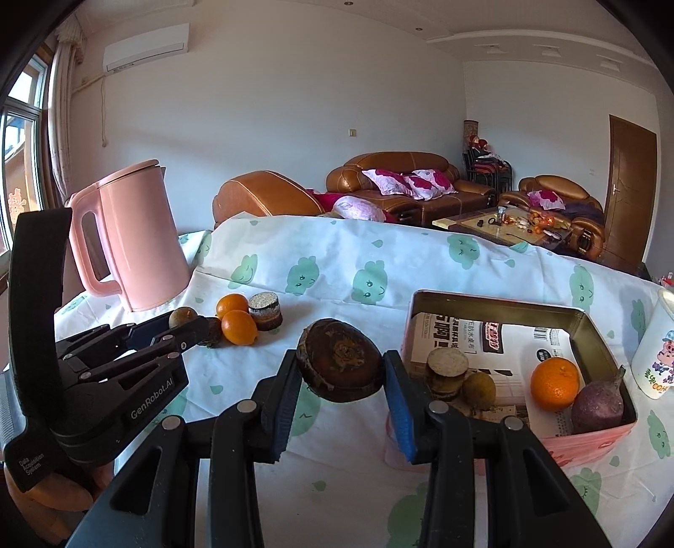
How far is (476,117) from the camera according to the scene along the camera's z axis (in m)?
3.25

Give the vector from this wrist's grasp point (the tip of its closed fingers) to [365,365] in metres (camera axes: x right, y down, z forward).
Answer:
(0.010, -0.005, -0.022)

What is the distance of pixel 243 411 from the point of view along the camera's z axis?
7.3 centimetres

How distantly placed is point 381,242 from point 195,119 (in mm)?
2278

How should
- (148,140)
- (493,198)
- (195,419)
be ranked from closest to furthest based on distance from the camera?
(195,419) < (148,140) < (493,198)

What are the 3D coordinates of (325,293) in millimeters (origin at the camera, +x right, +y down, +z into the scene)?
(-17, 4, 318)

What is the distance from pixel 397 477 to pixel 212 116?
2505mm

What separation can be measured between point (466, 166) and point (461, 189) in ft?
3.10

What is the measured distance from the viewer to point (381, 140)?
273.6 cm

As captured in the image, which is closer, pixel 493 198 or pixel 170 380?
pixel 170 380

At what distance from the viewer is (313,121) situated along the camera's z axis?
220.6 cm

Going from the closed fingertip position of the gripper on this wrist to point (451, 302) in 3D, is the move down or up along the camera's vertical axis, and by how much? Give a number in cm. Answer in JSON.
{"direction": "up", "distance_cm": 2.5}

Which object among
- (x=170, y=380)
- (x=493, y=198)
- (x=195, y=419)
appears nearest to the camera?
(x=170, y=380)

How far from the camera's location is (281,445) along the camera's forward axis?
71 mm

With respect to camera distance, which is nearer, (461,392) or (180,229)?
(461,392)

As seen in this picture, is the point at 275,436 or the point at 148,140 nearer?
the point at 275,436

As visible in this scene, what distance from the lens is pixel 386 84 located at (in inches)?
95.01

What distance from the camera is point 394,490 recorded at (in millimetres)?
123

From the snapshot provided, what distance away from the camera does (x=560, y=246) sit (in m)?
1.31

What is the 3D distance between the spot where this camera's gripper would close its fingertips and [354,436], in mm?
75

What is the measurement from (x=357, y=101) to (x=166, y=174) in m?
2.13

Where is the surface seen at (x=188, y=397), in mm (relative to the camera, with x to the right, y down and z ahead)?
(-137, 96, 190)

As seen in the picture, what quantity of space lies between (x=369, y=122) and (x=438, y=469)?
321.3 cm

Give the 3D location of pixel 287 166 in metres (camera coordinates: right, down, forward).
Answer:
(-0.508, -1.212, 2.285)

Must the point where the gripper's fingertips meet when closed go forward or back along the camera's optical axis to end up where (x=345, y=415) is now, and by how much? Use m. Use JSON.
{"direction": "forward", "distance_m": 0.049}

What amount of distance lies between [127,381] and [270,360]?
150mm

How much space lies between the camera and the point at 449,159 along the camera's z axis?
11.421 feet
